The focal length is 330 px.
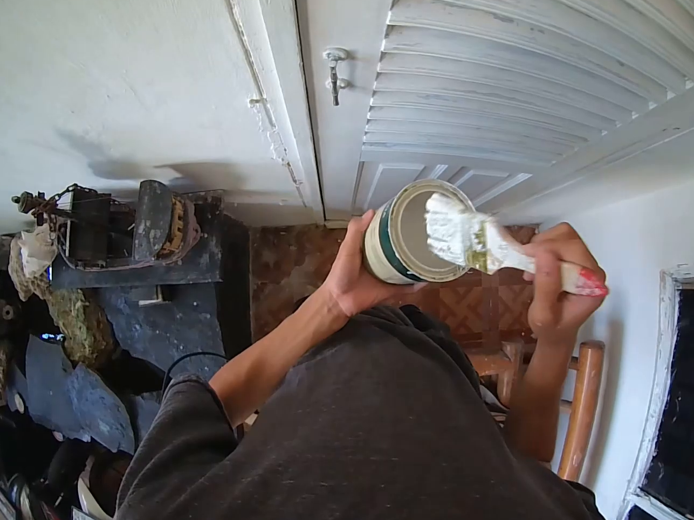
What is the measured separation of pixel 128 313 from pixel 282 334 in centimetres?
82.0

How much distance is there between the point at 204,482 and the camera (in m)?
0.177

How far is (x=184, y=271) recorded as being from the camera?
32.56 inches

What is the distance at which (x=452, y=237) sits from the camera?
12.28 inches

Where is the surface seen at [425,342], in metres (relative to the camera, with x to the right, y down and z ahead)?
(0.102, 0.107, 0.413)

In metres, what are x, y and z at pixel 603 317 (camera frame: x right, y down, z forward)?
(1.001, 0.216, 1.002)

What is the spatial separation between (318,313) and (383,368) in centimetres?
12.5

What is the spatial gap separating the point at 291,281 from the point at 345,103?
101.7cm

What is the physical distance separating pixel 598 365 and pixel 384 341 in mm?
901

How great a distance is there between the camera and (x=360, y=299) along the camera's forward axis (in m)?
0.423

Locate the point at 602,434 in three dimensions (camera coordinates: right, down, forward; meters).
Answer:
(1.026, 0.699, 0.903)

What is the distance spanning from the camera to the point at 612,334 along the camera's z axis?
0.948m

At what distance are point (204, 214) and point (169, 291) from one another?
0.277m

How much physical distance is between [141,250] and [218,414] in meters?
0.446

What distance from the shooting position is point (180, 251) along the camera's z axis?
689 mm

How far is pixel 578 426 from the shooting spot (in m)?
0.802

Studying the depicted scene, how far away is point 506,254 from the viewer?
0.266m

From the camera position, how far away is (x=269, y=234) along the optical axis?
4.745 feet
